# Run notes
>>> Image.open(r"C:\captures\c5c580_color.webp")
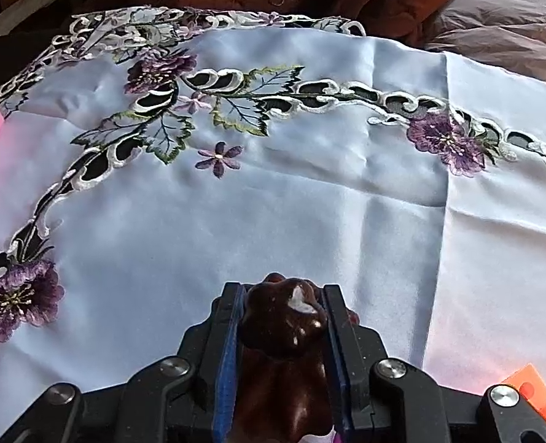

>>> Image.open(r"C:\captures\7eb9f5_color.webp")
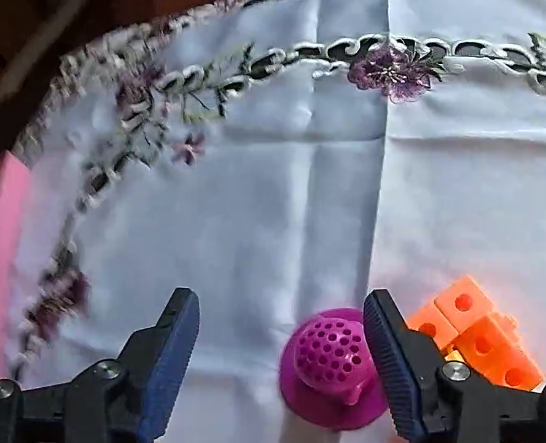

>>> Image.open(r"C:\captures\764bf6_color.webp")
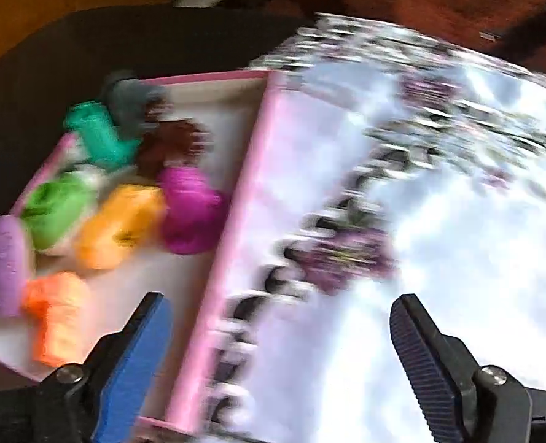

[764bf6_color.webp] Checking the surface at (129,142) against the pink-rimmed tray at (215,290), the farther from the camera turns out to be the surface at (129,142).
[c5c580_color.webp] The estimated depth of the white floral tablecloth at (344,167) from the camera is 21.6 centimeters.
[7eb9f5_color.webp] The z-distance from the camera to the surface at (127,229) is 23.8 centimeters.
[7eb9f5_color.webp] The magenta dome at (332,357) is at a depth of 12.5 centimeters.
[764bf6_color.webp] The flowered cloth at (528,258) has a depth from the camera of 21.4 centimeters.
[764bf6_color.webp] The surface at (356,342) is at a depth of 19.6 centimeters.
